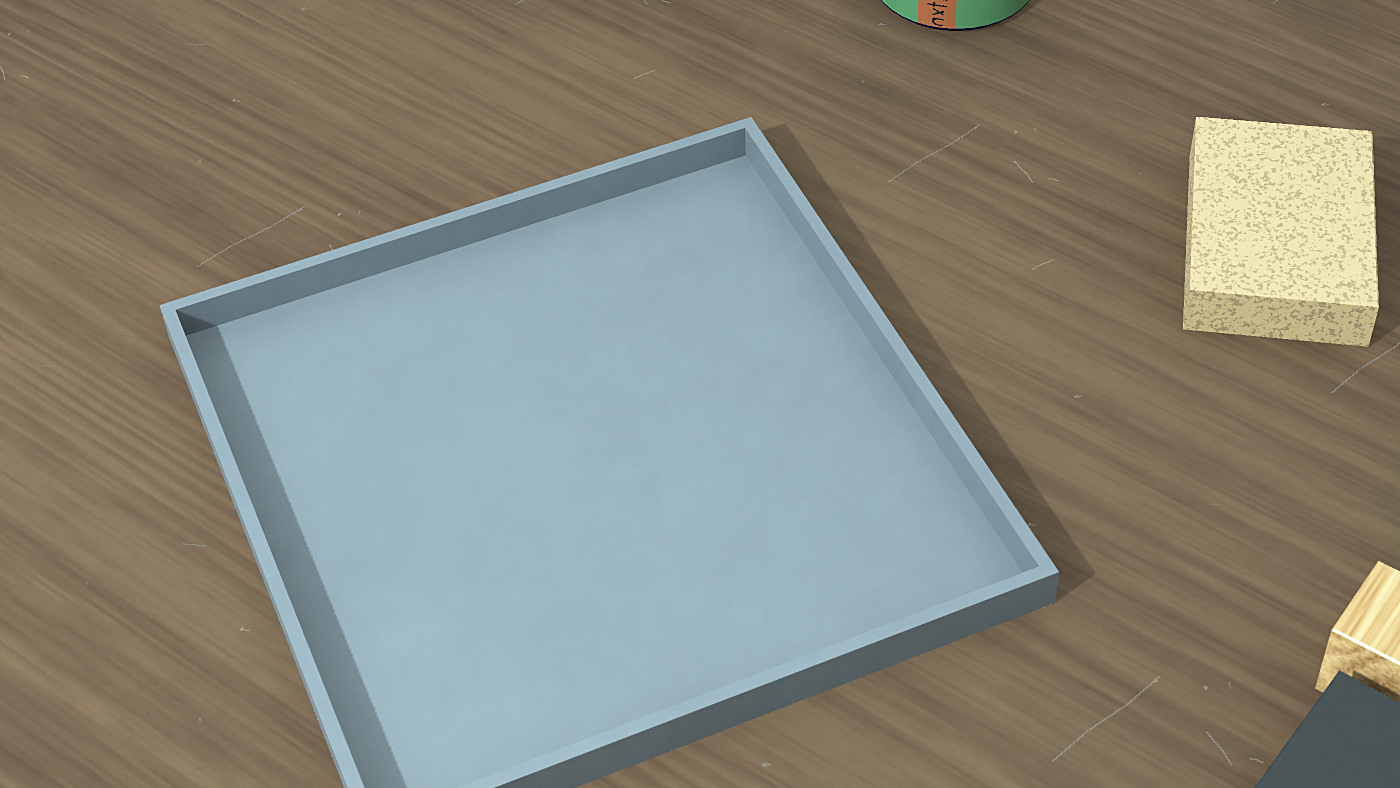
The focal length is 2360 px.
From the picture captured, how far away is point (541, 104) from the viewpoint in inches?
46.16

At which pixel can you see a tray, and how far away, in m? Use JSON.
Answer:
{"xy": [593, 472], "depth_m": 1.011}

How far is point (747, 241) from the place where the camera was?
3.608 ft

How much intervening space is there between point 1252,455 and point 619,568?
27.5cm

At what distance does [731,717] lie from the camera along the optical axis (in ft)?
3.022

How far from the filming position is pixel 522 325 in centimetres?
106.9

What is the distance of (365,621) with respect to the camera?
0.962 meters

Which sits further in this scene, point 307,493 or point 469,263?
point 469,263

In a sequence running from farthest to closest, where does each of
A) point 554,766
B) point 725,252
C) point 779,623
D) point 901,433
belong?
point 725,252
point 901,433
point 779,623
point 554,766

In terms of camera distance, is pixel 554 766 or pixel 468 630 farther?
pixel 468 630

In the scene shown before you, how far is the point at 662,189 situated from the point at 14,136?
0.326m

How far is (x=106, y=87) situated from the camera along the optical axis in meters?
1.192

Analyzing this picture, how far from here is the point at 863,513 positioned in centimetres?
99.1

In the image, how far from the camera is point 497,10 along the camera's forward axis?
4.008 ft

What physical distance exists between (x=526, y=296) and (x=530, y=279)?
11 millimetres

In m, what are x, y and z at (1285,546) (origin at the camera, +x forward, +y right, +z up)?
(0.976, 0.242, -0.063)

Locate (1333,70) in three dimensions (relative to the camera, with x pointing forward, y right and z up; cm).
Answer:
(116.9, 31.3, 16.0)

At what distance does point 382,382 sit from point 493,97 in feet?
0.641
